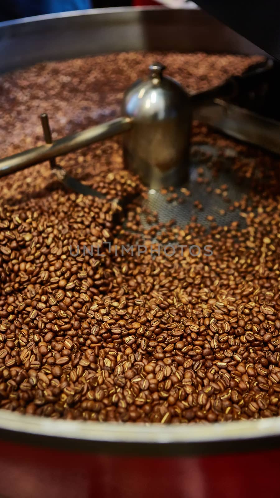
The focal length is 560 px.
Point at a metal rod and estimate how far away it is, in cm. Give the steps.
Pixel: (48, 136)
Edges: (44, 112), (53, 168)
Size in pixels = √((53 − 44)² + (168 − 112)²) = 57 px
True size ≈ 7.5 cm
Depth = focal length × true size ÷ size in pixels = 560 × 7.5 ÷ 57 = 73.7 cm
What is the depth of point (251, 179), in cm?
87.5
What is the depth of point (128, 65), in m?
1.08
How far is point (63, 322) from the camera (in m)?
0.63
